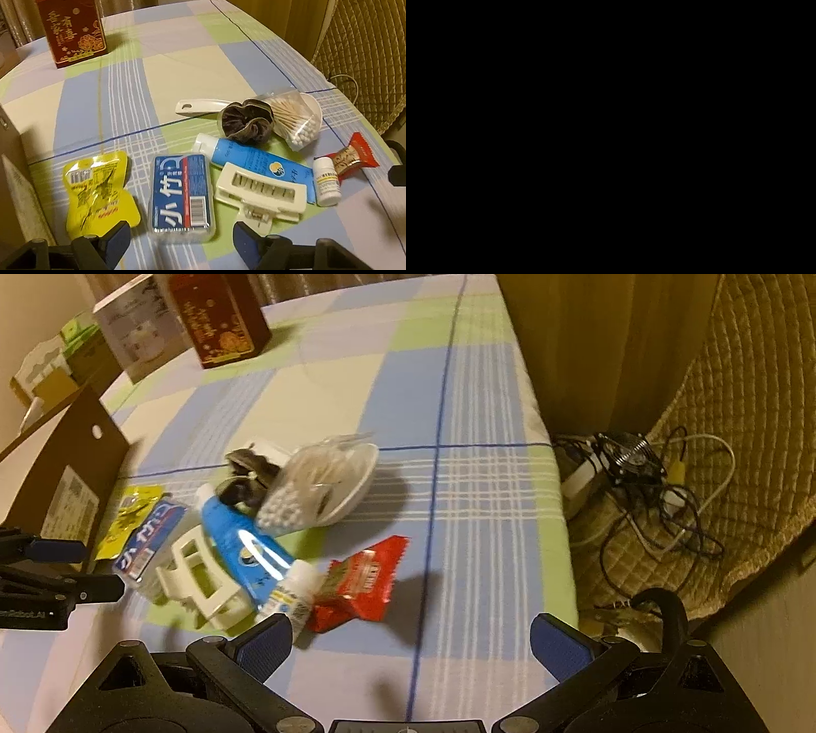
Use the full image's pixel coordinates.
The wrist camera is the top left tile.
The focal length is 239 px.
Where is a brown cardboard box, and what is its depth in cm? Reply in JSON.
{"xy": [0, 169], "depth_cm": 15.6}
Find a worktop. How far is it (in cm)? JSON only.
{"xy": [187, 60], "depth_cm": 37.6}
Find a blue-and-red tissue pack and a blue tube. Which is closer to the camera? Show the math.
Blue-and-red tissue pack: at (181, 198), depth: about 20.1 cm
Blue tube: at (251, 159), depth: about 23.2 cm
Compare the depths: 20.1 < 23.2
Closer to the camera: blue-and-red tissue pack
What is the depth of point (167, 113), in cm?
30.5
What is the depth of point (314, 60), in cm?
77.5
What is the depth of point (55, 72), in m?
0.385
